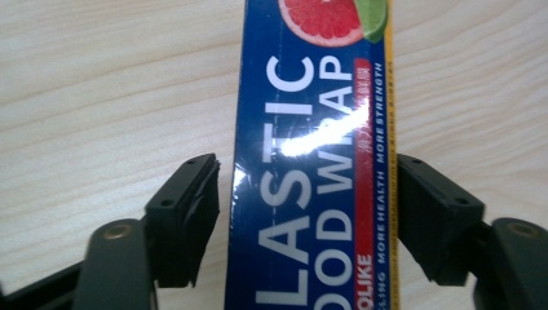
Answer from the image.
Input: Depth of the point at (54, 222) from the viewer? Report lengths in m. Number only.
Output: 0.12
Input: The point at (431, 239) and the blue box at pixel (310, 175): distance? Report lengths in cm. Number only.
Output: 4
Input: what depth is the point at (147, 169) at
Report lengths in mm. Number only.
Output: 124
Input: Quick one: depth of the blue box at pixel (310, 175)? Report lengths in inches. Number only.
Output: 3
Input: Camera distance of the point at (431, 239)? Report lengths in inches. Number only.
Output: 3
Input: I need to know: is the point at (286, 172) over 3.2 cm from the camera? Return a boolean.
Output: True
